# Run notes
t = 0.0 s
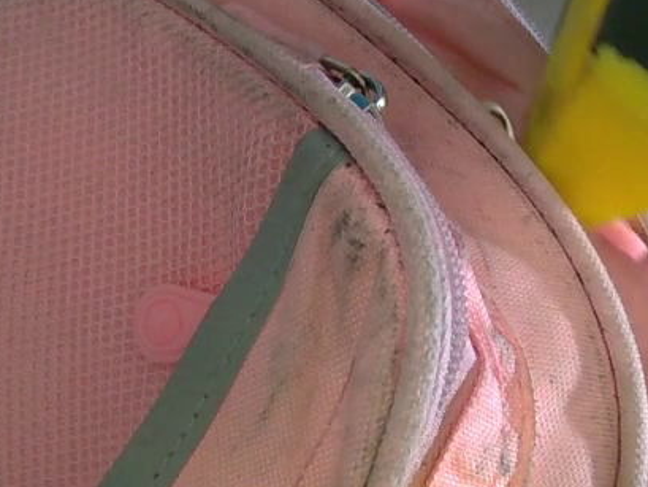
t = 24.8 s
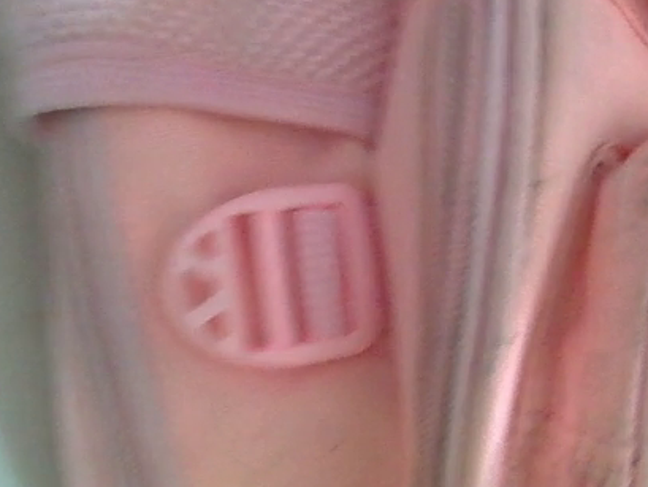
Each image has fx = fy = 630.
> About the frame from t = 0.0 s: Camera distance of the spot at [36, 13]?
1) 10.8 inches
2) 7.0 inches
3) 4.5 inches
3) 4.5 inches
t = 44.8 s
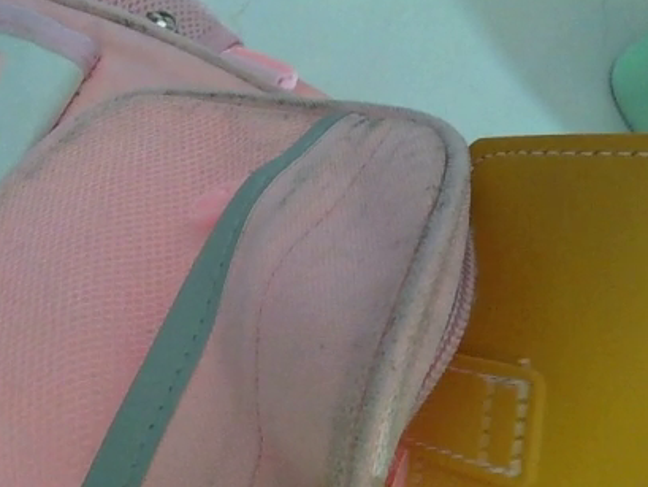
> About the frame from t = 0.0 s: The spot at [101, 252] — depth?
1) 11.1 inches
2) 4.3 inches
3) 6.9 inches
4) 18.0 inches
2) 4.3 inches
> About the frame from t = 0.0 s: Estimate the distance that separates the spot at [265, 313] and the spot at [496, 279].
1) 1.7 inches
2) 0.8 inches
1) 1.7 inches
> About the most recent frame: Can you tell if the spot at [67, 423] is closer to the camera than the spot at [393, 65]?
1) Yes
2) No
1) Yes
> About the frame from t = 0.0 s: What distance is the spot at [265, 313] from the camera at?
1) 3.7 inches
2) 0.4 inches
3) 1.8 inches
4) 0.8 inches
1) 3.7 inches
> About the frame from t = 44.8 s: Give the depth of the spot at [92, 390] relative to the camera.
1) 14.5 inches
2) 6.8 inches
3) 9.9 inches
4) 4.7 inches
2) 6.8 inches
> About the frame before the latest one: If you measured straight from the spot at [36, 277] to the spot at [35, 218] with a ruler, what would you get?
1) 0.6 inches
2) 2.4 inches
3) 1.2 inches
1) 0.6 inches
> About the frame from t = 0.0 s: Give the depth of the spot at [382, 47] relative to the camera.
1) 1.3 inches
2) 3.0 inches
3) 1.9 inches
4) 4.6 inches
4) 4.6 inches
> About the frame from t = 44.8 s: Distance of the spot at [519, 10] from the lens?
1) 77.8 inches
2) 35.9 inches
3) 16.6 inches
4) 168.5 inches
3) 16.6 inches
